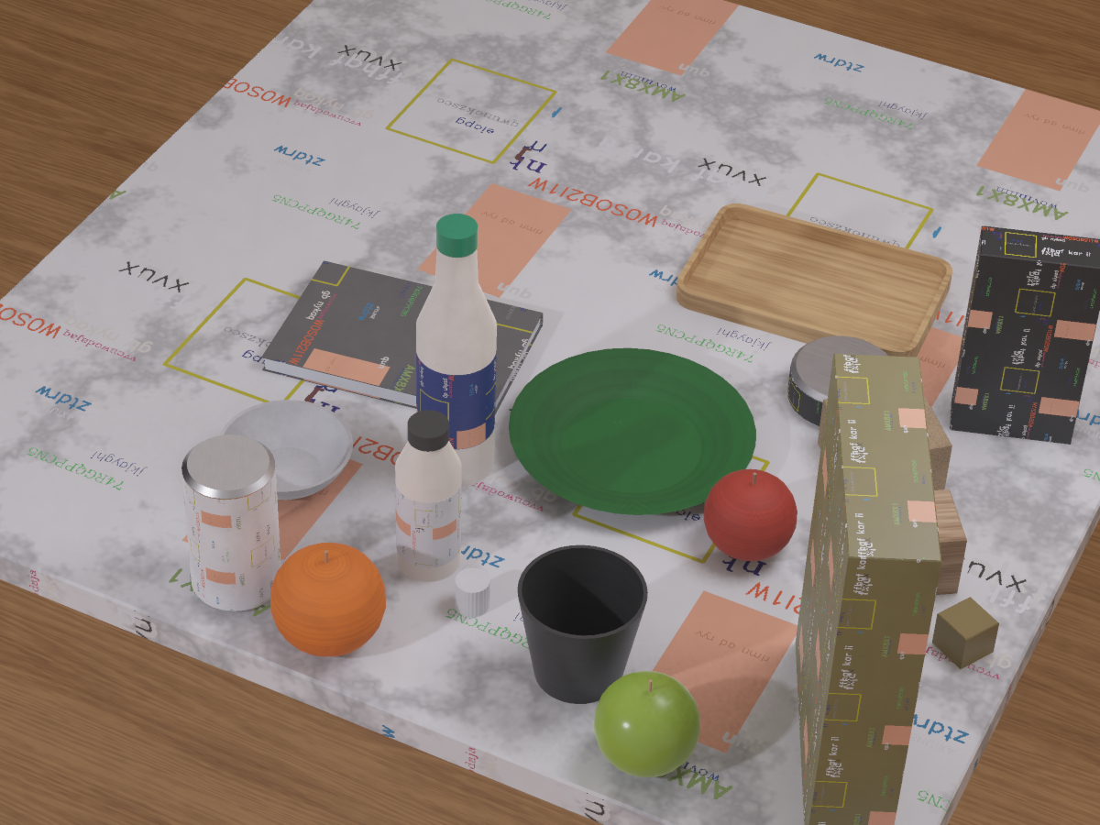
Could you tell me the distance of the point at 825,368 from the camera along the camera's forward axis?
2.107 m

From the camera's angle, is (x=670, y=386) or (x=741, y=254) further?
(x=741, y=254)

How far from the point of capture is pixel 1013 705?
9.428 feet

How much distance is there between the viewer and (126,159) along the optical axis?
3.555 meters

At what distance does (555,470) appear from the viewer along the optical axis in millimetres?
2045

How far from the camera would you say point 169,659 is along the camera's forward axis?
2888 mm

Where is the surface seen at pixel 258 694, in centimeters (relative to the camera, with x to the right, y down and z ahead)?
(-31.4, 30.3, 285.4)

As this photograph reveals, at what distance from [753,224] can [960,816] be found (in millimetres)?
784

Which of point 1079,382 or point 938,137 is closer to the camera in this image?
point 1079,382

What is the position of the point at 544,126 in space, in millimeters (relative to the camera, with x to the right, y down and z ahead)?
(-5, -258, 2397)

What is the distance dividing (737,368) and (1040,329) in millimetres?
259

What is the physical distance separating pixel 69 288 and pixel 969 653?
0.810 m

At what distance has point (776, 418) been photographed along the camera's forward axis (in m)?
2.114

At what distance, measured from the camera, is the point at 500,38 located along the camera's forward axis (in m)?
2.501

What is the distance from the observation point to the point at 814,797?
1.755 m

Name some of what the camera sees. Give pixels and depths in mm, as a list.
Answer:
- can (231, 522): 1873 mm
- cup (580, 608): 1911 mm

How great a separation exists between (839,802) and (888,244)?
0.648 meters
